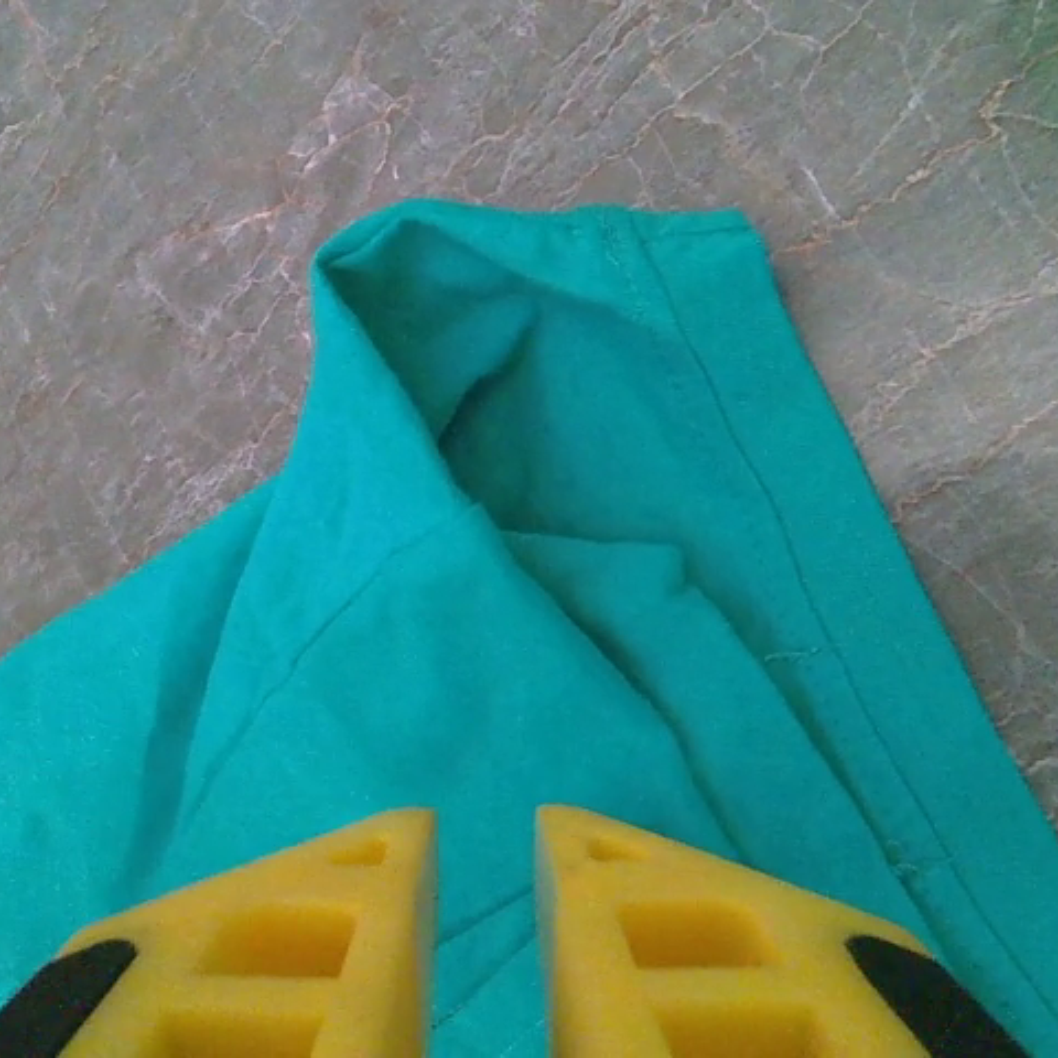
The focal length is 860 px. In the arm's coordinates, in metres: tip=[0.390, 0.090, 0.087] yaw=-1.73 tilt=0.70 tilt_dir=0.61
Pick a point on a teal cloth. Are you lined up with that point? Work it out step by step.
Teal cloth: pixel (569, 552)
Where the gripper would land, going straight down: (660, 742)
Offset right in the picture ≈ -0.017 m
Offset up in the picture ≈ 0.032 m
Picture right, in the arm's axes = (cos(yaw), sin(yaw)) = (cos(-1.73), sin(-1.73)) = (-0.159, -0.987)
Picture up, in the arm's axes = (-sin(yaw), cos(yaw)) = (0.987, -0.159)
Move = offset right × picture right + offset up × picture up = -0.017 × (-0.159, -0.987) + 0.032 × (0.987, -0.159) = (0.034, 0.012) m
New position = tip + move = (0.390, 0.090) + (0.034, 0.012) = (0.424, 0.102) m
Distance to move = √(0.034² + 0.012²) = 0.036 m
Lined up (within 0.02 m)? 0.036 ≥ 0.02, so no
